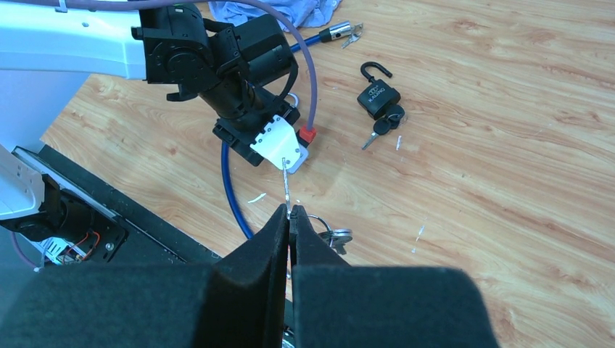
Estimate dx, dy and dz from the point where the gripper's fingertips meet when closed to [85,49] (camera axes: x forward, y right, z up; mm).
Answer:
(120, -186, 127)

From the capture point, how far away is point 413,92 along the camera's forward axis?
1.736 feet

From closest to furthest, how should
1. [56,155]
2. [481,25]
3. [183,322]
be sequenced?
[183,322]
[481,25]
[56,155]

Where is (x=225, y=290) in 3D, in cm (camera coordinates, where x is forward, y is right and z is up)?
(4.2, -1.1, -1.6)

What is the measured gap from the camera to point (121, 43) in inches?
10.83

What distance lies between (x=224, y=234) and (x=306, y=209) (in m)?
0.144

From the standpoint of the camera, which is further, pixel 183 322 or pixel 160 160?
pixel 160 160

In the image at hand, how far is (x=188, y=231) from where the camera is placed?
53.3 centimetres

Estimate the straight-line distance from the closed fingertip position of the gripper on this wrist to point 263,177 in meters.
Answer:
0.392

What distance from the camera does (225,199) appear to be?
1.767ft

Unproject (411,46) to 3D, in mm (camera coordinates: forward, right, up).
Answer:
(562, 194, 229)

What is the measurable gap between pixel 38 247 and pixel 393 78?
0.733m

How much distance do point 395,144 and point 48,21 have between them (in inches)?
17.43

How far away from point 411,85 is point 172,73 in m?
0.392

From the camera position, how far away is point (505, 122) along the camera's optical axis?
0.475 meters

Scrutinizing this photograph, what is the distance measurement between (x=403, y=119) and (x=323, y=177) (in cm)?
16.3

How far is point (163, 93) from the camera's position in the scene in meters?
0.661

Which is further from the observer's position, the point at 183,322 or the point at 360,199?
the point at 360,199

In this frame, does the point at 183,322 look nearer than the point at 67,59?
Yes

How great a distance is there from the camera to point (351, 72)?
0.572 metres

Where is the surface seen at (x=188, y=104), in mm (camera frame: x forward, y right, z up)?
(635, -237, 139)

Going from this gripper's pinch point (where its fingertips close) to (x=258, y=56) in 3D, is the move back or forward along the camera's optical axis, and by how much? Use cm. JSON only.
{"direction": "forward", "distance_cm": 20.1}

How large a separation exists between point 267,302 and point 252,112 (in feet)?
1.226

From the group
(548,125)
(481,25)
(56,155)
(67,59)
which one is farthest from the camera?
(56,155)

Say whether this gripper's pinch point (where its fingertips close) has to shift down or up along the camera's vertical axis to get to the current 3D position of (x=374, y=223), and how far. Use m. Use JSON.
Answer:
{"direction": "down", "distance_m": 0.058}

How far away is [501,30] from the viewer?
20.95 inches

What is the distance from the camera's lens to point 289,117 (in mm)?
457
